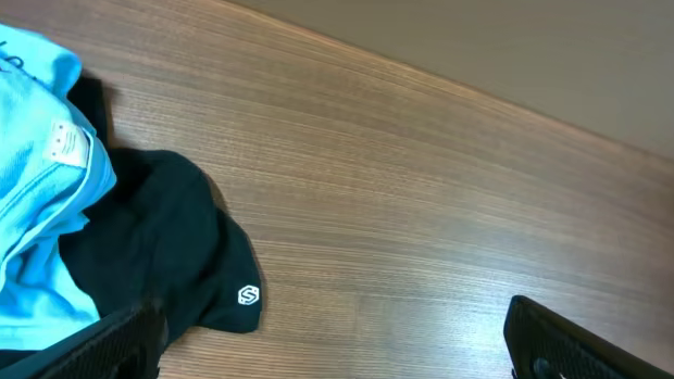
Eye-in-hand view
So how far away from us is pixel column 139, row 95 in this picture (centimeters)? 33.4cm
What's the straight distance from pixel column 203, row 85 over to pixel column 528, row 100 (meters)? 0.418m
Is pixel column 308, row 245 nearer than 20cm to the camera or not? no
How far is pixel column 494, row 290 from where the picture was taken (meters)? 0.415m
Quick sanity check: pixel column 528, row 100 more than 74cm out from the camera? no
